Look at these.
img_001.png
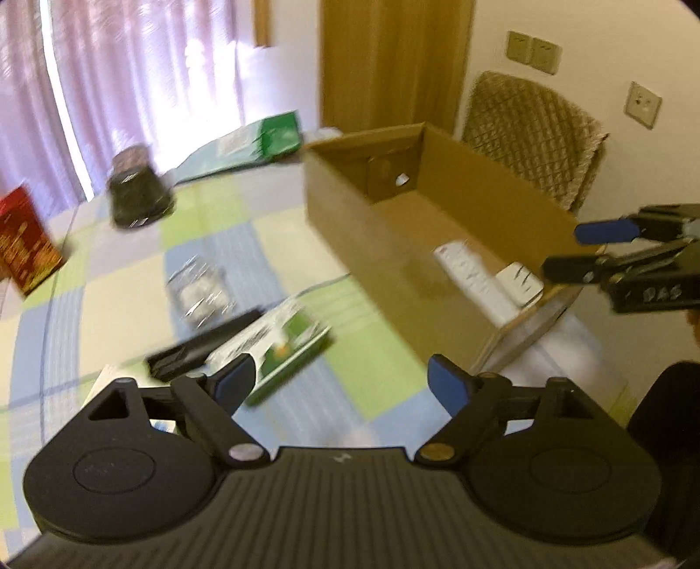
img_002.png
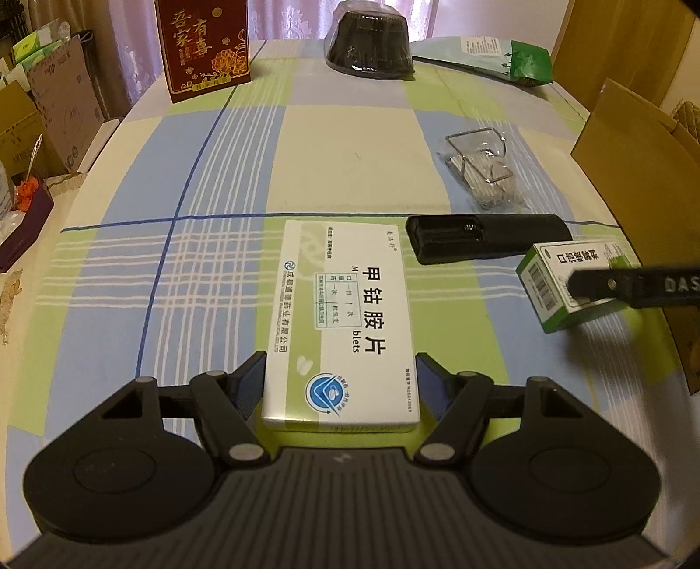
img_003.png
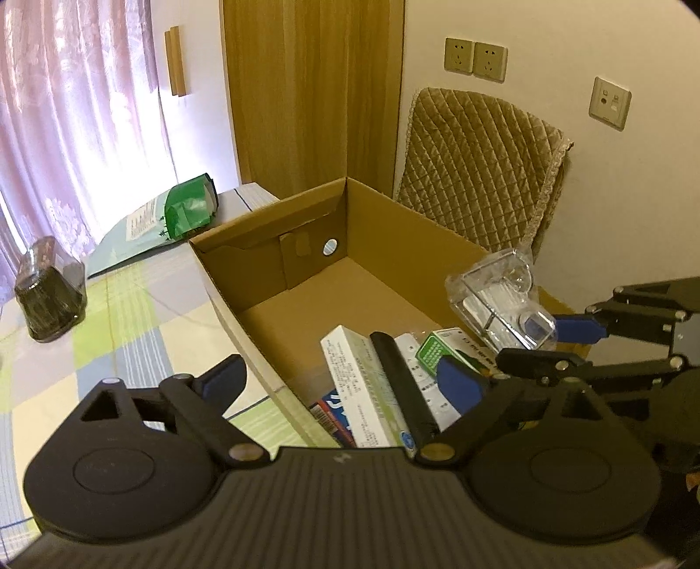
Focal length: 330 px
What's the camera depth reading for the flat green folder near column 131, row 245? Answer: 47.0 centimetres.
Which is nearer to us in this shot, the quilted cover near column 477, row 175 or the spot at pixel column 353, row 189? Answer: The spot at pixel column 353, row 189.
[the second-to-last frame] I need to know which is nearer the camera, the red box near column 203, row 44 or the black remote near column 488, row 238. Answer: The black remote.
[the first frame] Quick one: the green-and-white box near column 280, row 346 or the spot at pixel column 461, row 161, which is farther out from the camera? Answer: The spot at pixel column 461, row 161.
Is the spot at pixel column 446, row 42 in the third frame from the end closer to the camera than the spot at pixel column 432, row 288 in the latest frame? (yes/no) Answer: No.
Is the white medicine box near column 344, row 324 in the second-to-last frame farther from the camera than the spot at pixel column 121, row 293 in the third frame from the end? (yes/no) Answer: No.
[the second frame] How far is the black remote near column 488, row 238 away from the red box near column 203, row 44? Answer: 36.3 centimetres.
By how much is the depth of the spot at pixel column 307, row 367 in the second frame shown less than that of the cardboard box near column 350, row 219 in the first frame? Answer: 20.6 centimetres.
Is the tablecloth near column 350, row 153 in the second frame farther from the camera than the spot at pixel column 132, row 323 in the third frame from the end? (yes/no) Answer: No.
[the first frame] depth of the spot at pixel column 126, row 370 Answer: 30.1 centimetres.
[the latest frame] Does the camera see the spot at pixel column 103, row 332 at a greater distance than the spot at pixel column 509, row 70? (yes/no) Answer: No.
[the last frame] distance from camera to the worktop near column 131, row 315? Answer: 39.1 centimetres.
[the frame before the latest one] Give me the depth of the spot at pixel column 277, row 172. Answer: 25.7 centimetres.
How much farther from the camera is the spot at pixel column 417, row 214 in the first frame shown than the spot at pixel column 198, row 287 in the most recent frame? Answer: 7.1 centimetres.
